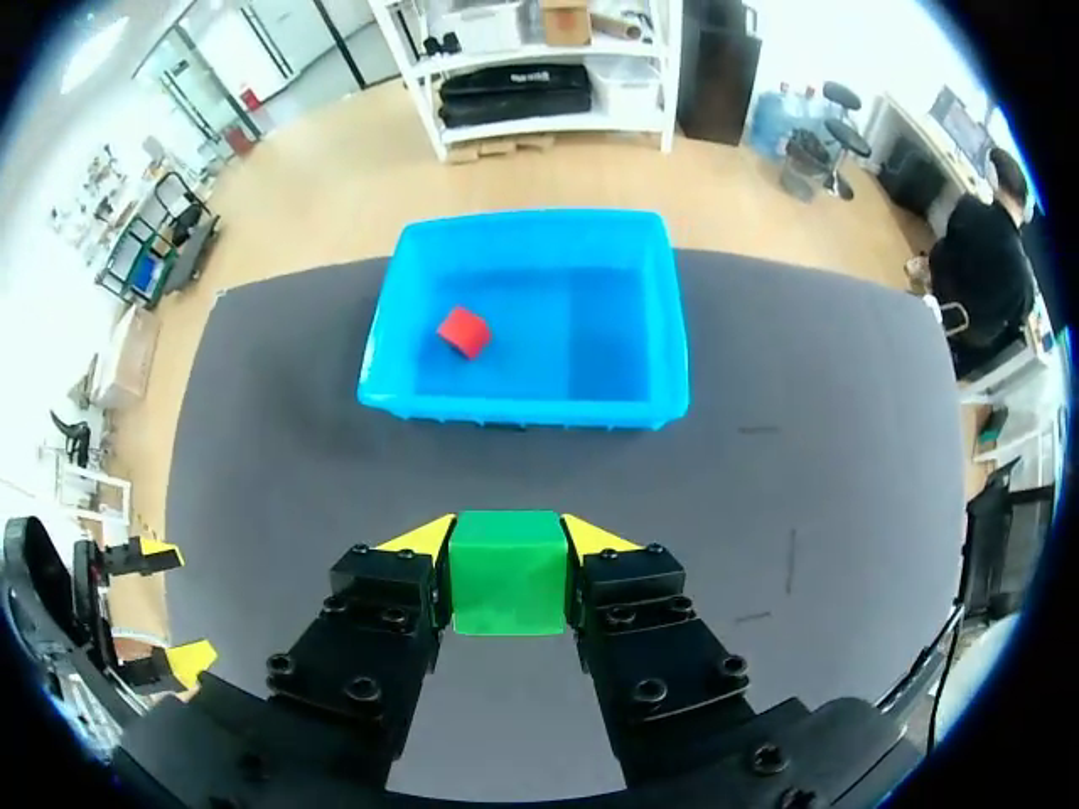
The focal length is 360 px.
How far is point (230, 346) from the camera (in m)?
0.39
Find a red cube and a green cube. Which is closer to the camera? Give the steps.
Red cube: at (464, 331), depth: about 28.7 cm
Green cube: at (508, 582), depth: about 8.9 cm
Depths: 8.9 < 28.7
Closer: green cube
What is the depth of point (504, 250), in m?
0.30
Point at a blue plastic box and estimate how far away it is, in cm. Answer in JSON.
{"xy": [525, 407], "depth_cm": 21.9}
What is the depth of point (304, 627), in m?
0.25
